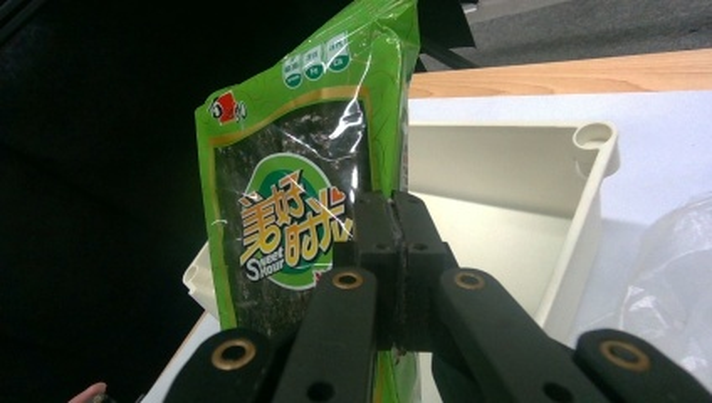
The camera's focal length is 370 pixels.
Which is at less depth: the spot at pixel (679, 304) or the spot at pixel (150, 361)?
spot at pixel (679, 304)
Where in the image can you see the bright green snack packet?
(303, 193)
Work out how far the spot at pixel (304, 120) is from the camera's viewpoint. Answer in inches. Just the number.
5.8
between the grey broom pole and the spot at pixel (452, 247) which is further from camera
not found
